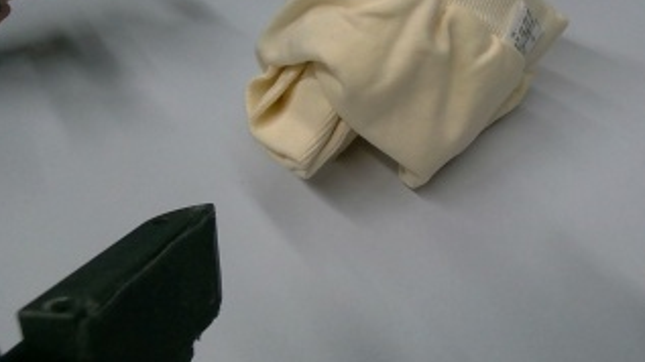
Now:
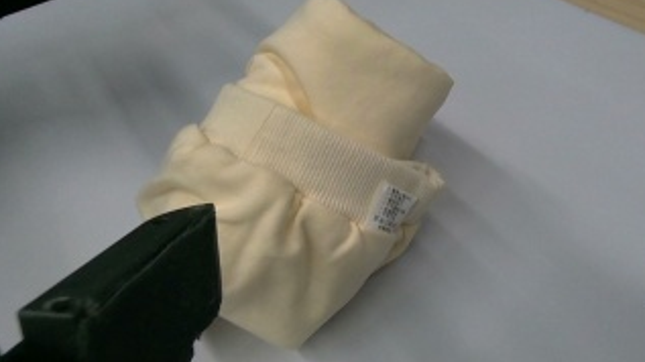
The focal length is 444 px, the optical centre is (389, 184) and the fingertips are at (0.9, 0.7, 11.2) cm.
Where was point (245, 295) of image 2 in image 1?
[388, 102]
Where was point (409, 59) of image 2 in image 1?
out of view
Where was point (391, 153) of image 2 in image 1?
out of view
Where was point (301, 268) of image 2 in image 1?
[445, 74]
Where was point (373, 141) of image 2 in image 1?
out of view
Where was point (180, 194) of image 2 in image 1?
[319, 9]
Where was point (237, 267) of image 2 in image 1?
[387, 63]
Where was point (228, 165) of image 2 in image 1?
out of view
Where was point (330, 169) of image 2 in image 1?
out of view
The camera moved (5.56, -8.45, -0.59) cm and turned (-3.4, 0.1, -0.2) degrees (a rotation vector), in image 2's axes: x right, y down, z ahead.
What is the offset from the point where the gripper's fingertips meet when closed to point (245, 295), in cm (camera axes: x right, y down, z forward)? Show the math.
Same point in image 1: (388, 102)
Lens distortion: small
With the camera's turn undone = (388, 102) rotated by (3.4, -0.1, 0.2) degrees = (388, 74)
Disparity in y = 74 − 295 = -221 px
Pixels from centre = 74 − 184 = -110 px
Depth = (focal length × move down − pixels from centre × move ahead) / disparity = (444 × (-8.45) − (-110) × (-0.59)) / (-221) = (-3751.8 − 64.9) / (-221) = -3816.7 / (-221) = 17.3 cm
Right of the camera = (x − centre x) × depth / focal length = (245 − 389) × 17.3 / 444 = -5.6 cm
Down from the camera = (y − centre y) × depth / focal length = (295 − 184) × 17.3 / 444 = 4.3 cm
From the fingertips = (right, down, depth) − fingertips = (-5.6, 4.3, 17.3) − (0.9, 0.7, 11.2) = (-6.5, 3.6, 6.1) cm
Between the fingers? no
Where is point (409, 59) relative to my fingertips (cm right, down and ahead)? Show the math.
Same point in image 1: out of view, so can't triangulate
Depth ≈ 18.4 cm
Right of the camera = (x − centre x) × depth / focal length = (409 − 389) × 18.4 / 444 = 0.8 cm
Down from the camera = (y − centre y) × depth / focal length = (59 − 184) × 18.4 / 444 = -5.2 cm
From the fingertips = (right, down, depth) − fingertips = (0.8, -5.2, 18.4) − (0.9, 0.7, 11.2) = (-0.1, -5.9, 7.2) cm
Between the fingers? no
